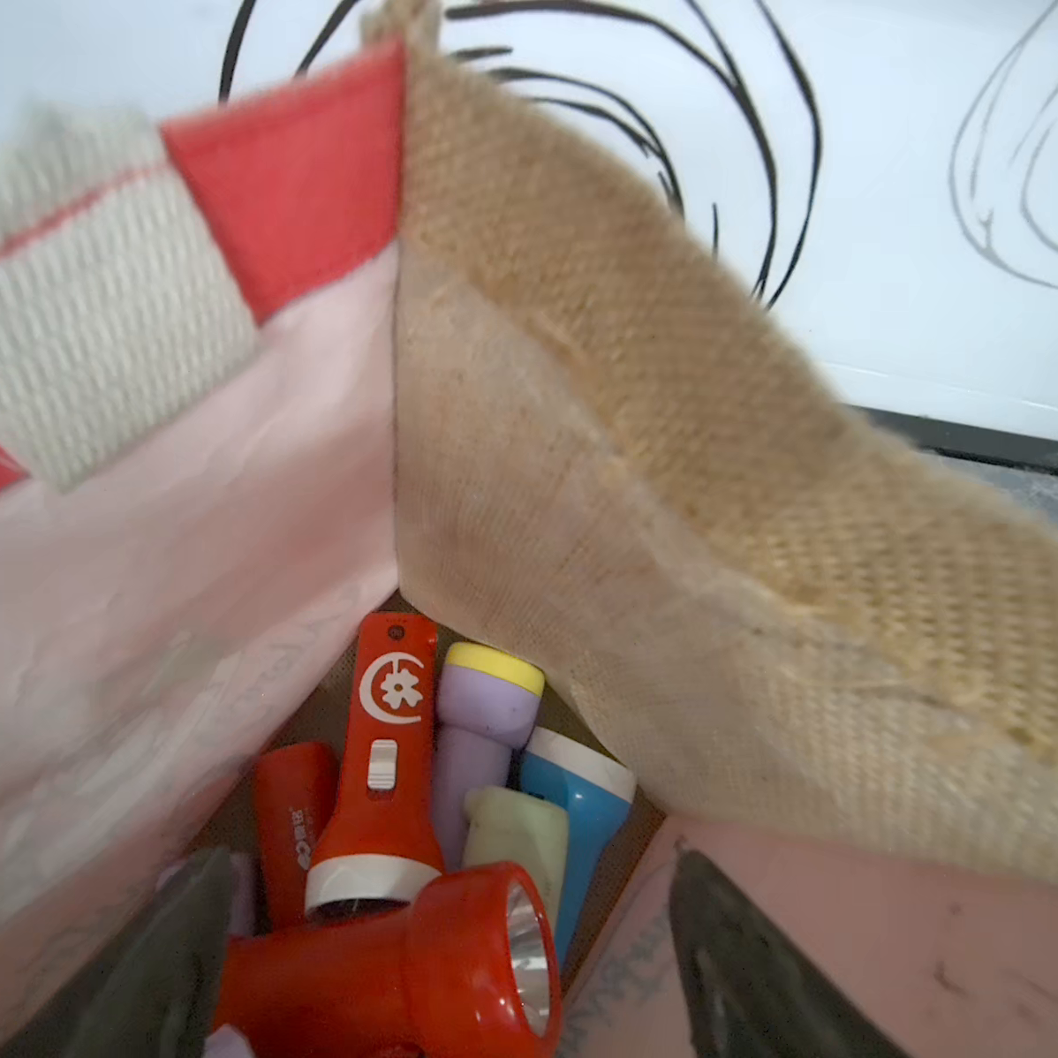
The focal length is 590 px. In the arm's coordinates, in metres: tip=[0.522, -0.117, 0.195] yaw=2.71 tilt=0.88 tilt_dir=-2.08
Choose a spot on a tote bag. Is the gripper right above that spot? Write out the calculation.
Tote bag: at (709, 412)
Where the gripper would land: (423, 839)
Gap right in the picture ≈ 0.032 m
Gap up in the picture ≈ 0.054 m
Picture right, in the arm's axes = (cos(yaw), sin(yaw)) = (cos(2.71), sin(2.71)) = (-0.908, 0.418)
Picture up, in the arm's axes = (-sin(yaw), cos(yaw)) = (-0.418, -0.908)
Move = gap right · picture right + gap up · picture up = 0.032 · (-0.908, 0.418) + 0.054 · (-0.418, -0.908) = (-0.052, -0.036) m
Target = tip + move = (0.522, -0.117) + (-0.052, -0.036) = (0.470, -0.153) m
Distance to move = √((-0.052)² + (-0.036)²) = 0.063 m
Lined up (within 0.02 m)? 0.063 ≥ 0.02, so no
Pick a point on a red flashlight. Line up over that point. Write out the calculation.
Red flashlight: at (397, 972)
Where the gripper would land: (423, 839)
Gap right in the picture ≈ -0.008 m
Gap up in the picture ≈ -0.031 m
Picture right, in the arm's axes = (cos(yaw), sin(yaw)) = (cos(2.71), sin(2.71)) = (-0.908, 0.418)
Picture up, in the arm's axes = (-sin(yaw), cos(yaw)) = (-0.418, -0.908)
Move = gap right · picture right + gap up · picture up = -0.008 · (-0.908, 0.418) + (-0.031) · (-0.418, -0.908) = (0.020, 0.025) m
Target = tip + move = (0.522, -0.117) + (0.020, 0.025) = (0.542, -0.092) m
Distance to move = √(0.020² + 0.025²) = 0.032 m
Lined up before moving (within 0.02 m)? 0.032 ≥ 0.02, so no
